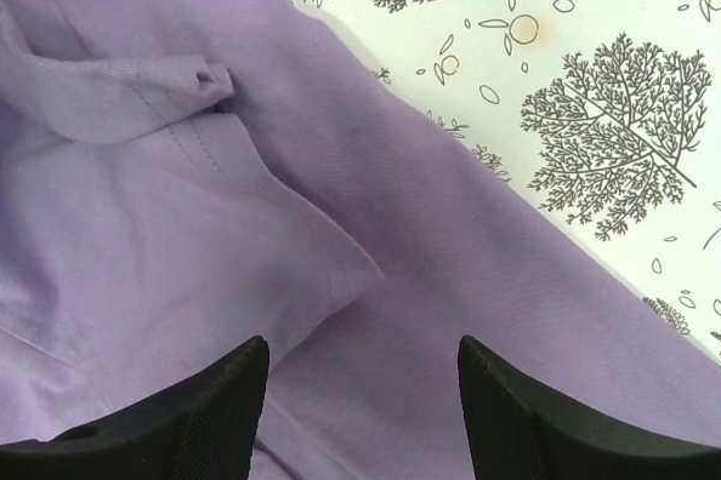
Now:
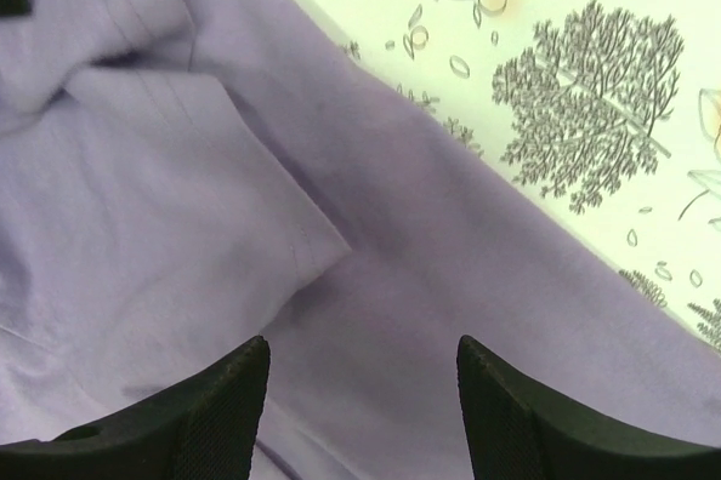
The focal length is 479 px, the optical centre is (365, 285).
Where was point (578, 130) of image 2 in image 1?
[605, 159]
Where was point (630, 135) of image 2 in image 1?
[656, 165]
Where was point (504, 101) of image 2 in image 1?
[532, 129]
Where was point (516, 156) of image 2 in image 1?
[543, 184]
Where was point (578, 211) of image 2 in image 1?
[603, 238]
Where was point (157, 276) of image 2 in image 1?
[185, 295]
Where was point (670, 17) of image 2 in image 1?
[698, 53]
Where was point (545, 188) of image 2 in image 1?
[571, 215]
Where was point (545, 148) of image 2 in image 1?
[572, 176]
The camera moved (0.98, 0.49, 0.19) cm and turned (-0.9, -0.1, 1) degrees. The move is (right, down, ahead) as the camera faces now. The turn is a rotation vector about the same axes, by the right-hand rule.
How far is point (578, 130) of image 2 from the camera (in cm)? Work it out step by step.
Match in image 1: (605, 159)
Lens distortion: small
With the camera's turn undone = (605, 159) rotated by (0.9, 0.1, -1) degrees = (605, 147)
Parallax in x = 605 - 578 = 27 px
Pixels from centre = 605 - 365 = 240 px
Depth = (focal length · move right - pixels from centre · move ahead) / parallax = (479 · 0.98 - 240 · 0.19) / 27 = (469.42 - 45.6) / 27 = 423.82 / 27 = 15.7 cm
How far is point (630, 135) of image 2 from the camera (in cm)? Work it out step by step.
Match in image 1: (656, 165)
Lens distortion: small
With the camera's turn undone = (656, 165) rotated by (0.9, 0.1, -1) degrees = (656, 152)
Parallax in x = 656 - 630 = 26 px
Pixels from centre = 656 - 365 = 291 px
Depth = (focal length · move right - pixels from centre · move ahead) / parallax = (479 · 0.98 - 291 · 0.19) / 26 = (469.42 - 55.29) / 26 = 414.13 / 26 = 15.9 cm
